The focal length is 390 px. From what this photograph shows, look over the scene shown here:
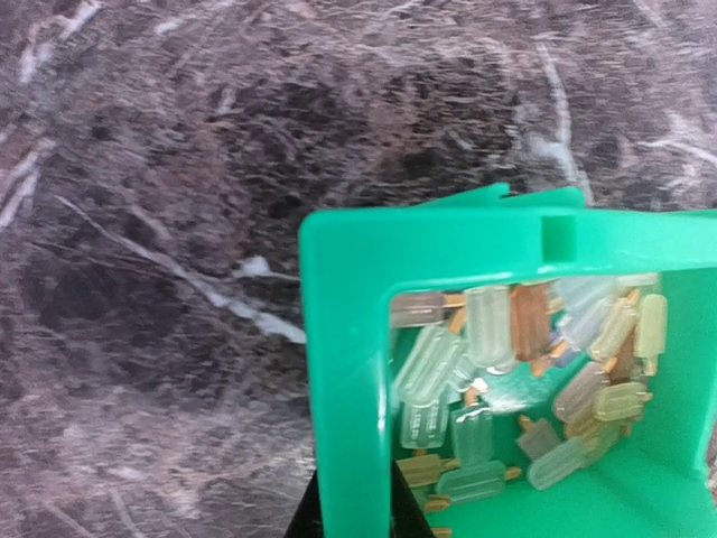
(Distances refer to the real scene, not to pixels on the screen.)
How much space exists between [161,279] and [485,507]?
0.147m

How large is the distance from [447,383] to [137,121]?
138 mm

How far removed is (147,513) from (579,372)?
18.6cm

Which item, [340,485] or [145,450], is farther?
[145,450]

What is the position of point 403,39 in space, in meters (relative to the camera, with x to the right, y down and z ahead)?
(0.019, -0.081, 0.119)

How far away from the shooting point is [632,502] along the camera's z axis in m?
0.106

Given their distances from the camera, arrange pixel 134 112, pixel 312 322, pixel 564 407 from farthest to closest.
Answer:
pixel 564 407 → pixel 134 112 → pixel 312 322

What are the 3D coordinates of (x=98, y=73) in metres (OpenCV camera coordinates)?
(-0.091, -0.071, 0.106)

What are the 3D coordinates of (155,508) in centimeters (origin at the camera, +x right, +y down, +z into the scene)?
(-8.0, 9.8, 12.4)

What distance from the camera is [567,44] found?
0.127m

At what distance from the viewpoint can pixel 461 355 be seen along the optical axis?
4.79 inches

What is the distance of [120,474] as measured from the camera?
0.121 metres

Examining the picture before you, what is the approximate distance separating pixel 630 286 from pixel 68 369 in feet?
0.724

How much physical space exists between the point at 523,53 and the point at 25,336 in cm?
22.5

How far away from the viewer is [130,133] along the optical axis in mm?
110

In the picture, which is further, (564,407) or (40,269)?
(564,407)

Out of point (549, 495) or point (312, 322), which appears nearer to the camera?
point (312, 322)

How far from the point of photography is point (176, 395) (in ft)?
0.396

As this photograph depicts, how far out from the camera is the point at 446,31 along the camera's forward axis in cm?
12.0

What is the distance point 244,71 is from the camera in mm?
113

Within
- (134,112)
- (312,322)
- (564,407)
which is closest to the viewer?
(312,322)

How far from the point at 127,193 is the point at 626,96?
21.0cm

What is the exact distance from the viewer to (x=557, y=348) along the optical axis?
0.127m
